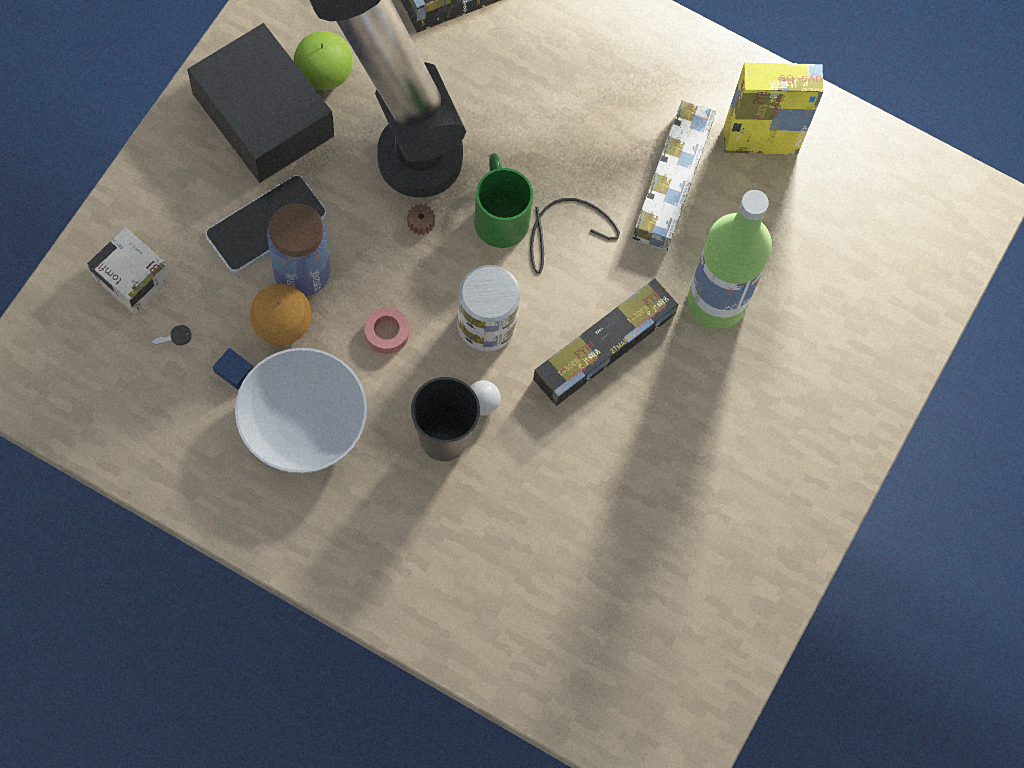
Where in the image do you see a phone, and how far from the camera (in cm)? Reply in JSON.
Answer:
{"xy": [251, 223], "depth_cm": 254.8}

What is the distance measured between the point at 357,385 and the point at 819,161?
0.68 meters

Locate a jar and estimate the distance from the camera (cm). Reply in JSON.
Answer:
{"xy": [299, 248], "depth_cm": 239.8}

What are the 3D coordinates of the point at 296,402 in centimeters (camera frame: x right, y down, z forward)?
(-26.5, 2.3, 247.7)

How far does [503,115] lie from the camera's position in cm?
262.4

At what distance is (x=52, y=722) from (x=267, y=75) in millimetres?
1134

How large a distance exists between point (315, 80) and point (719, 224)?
0.57 metres

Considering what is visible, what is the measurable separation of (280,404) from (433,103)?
1.355 feet

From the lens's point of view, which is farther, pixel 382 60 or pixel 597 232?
pixel 597 232

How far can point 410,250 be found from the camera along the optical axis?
2.56m

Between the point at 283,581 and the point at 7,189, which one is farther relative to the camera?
the point at 7,189

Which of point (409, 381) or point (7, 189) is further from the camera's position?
point (7, 189)

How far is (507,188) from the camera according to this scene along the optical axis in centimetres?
255.2

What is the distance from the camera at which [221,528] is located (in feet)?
7.95

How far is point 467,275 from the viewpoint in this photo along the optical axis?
2430 mm

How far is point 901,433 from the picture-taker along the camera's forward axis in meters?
2.50

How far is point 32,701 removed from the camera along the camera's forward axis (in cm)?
310.5

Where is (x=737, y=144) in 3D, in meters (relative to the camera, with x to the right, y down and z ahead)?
(0.291, -0.309, 2.597)

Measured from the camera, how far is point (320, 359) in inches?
96.89
